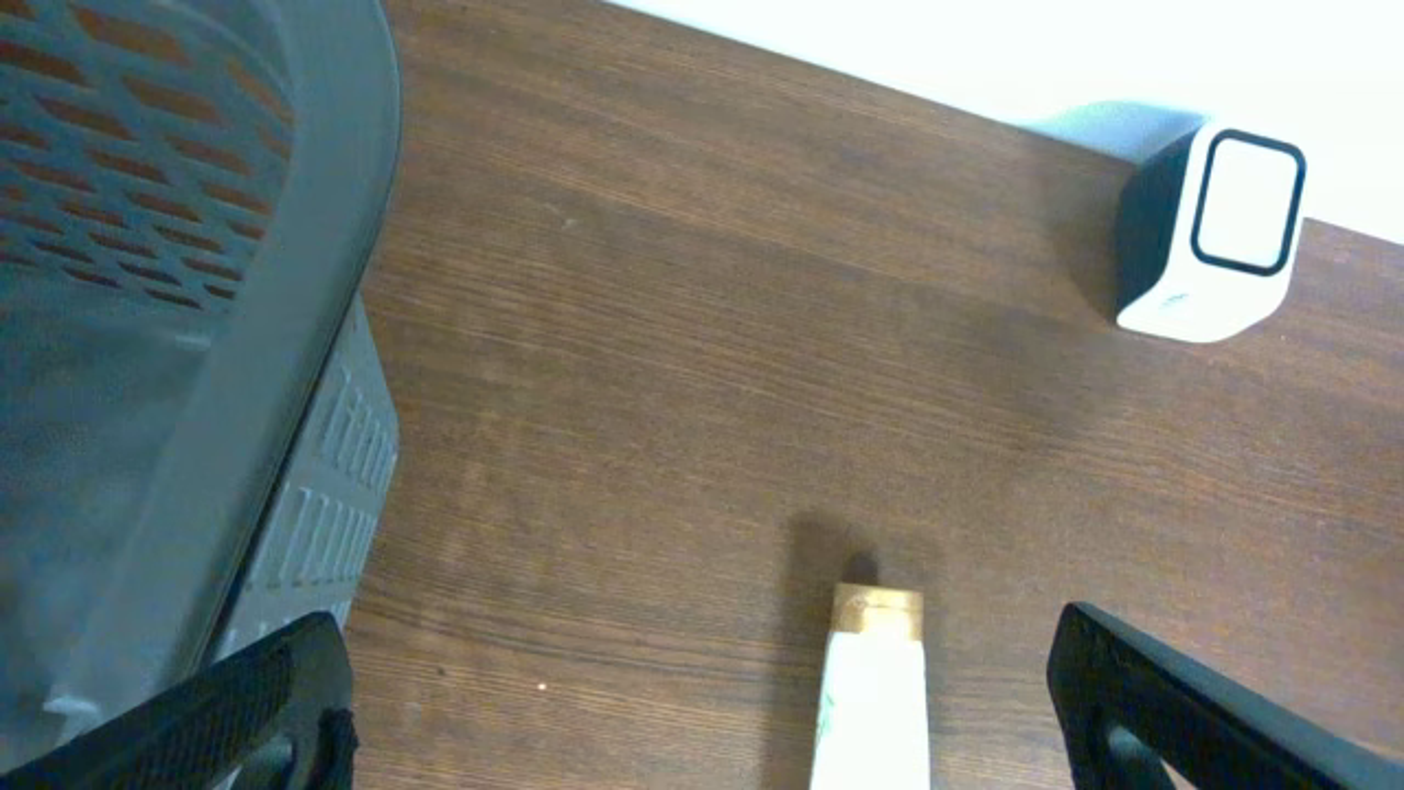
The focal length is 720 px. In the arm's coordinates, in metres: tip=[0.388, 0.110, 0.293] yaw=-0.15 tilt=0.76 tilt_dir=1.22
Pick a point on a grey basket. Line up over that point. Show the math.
Grey basket: pixel (202, 110)
Spot straight below the gripper: (595, 615)
Gap right in the picture ≈ -0.130 m
Gap up in the picture ≈ 0.141 m
Picture right, in the arm's axes = (cos(yaw), sin(yaw)) = (cos(-0.15), sin(-0.15)) = (0.989, -0.149)
Picture up, in the arm's axes = (-sin(yaw), cos(yaw)) = (0.149, 0.989)
Move = gap right × picture right + gap up × picture up = -0.130 × (0.989, -0.149) + 0.141 × (0.149, 0.989) = (-0.108, 0.159) m
Goal = tip + move = (0.388, 0.110) + (-0.108, 0.159) = (0.280, 0.269) m
Distance to move = √((-0.108)² + 0.159²) = 0.192 m
Lined up before the move (within 0.02 m)? 0.192 ≥ 0.02, so no
